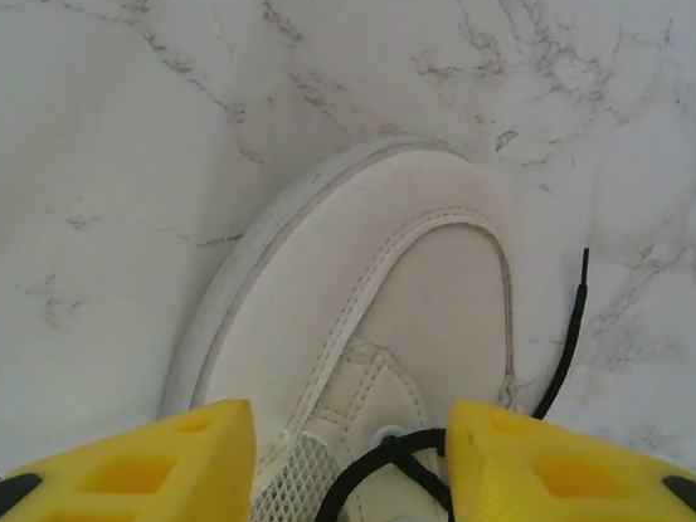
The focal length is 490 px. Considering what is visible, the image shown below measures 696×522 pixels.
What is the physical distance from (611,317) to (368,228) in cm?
20.0

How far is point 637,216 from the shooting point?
26.2cm

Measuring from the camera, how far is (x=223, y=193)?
13.6 centimetres

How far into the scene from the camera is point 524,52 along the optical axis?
20.4 centimetres

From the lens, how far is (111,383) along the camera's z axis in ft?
0.399

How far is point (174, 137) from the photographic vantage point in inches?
5.03

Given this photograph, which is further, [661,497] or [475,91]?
[475,91]

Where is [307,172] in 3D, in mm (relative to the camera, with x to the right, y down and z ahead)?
(-11, -25, 138)

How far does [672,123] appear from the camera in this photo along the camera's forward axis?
0.279 metres

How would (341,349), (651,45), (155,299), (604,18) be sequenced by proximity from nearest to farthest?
(341,349)
(155,299)
(604,18)
(651,45)

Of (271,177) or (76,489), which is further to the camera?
(271,177)

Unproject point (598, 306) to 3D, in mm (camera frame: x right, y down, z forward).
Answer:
(126, 23, 246)

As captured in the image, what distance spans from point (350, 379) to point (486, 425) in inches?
1.25

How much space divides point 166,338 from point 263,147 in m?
0.059

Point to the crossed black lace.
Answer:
[380,458]

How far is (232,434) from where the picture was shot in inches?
3.10

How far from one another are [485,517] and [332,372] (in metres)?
0.040

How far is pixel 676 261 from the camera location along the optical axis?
0.291m
